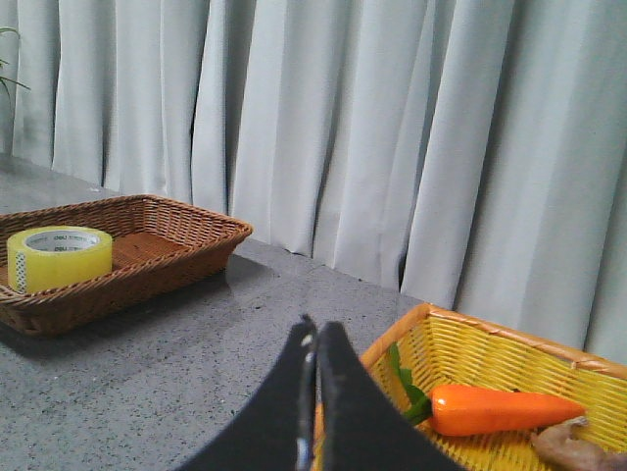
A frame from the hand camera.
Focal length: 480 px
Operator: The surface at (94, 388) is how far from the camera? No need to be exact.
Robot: Close to 43cm.
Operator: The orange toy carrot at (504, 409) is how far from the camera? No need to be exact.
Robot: Close to 41cm.
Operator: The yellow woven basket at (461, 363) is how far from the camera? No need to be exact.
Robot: Close to 49cm.
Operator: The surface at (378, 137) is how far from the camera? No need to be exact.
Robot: Close to 66cm.
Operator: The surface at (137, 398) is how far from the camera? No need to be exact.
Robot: Close to 42cm.
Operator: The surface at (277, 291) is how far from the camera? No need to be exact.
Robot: Close to 66cm.
